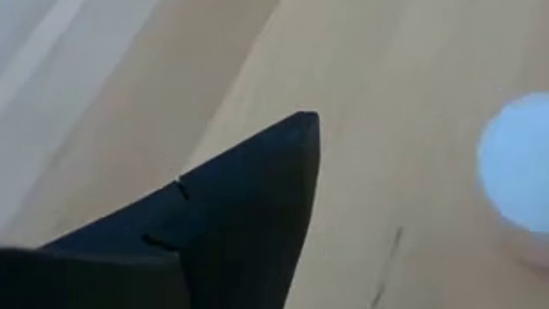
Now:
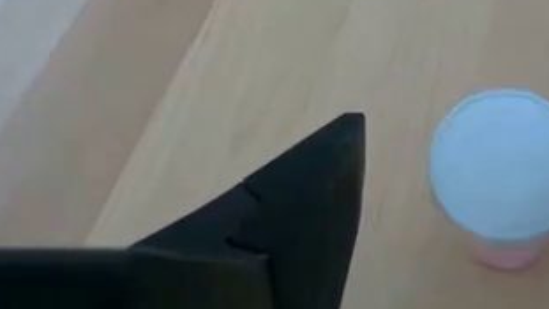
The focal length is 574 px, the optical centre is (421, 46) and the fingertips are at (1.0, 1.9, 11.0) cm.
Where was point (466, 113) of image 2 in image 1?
[510, 115]
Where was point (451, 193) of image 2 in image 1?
[500, 191]
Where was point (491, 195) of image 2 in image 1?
[536, 189]
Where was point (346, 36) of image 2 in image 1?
[394, 44]
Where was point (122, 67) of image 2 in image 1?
[185, 72]
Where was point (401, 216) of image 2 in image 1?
[449, 212]
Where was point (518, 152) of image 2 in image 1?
out of view
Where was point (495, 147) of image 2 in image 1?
[540, 145]
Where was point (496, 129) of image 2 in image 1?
[541, 130]
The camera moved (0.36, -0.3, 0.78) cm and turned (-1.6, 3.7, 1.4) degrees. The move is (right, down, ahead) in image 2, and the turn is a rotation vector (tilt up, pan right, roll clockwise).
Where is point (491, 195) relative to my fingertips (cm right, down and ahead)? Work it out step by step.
Match in image 1: (536, 189)
Lens distortion: small
With the camera's turn undone = (536, 189) rotated by (1.6, -3.7, -1.4) degrees = (500, 168)
Shift in y = 168 - 195 = -27 px
Pixels from centre = 168 - 46 = 122 px
Depth = (focal length · move down - pixels from centre · move ahead) / shift = (574 · (-0.3) - 122 · 0.78) / (-27) = (-172.2 - 95.16) / (-27) = -267.36 / (-27) = 9.9 cm
Right of the camera = (x - centre x) · depth / focal length = (491 - 421) · 9.9 / 574 = 1.2 cm
Down from the camera = (y - centre y) · depth / focal length = (195 - 46) · 9.9 / 574 = 2.6 cm
From the fingertips = (right, down, depth) - fingertips = (1.2, 2.6, 9.9) - (1.0, 1.9, 11.0) = (0.2, 0.7, -1.1) cm
Is that point where the fingertips would close? yes
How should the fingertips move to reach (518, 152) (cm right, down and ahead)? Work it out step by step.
Match in image 1: out of view, so can't triangulate
Depth by eye ≈ 9.7 cm
Right of the camera = (x - centre x) · depth / focal length = (518 - 421) · 9.7 / 574 = 1.6 cm
Down from the camera = (y - centre y) · depth / focal length = (152 - 46) · 9.7 / 574 = 1.8 cm
From the fingertips = (right, down, depth) - fingertips = (1.6, 1.8, 9.7) - (1.0, 1.9, 11.0) = (0.6, -0.1, -1.3) cm
Is that point where the fingertips would close? yes
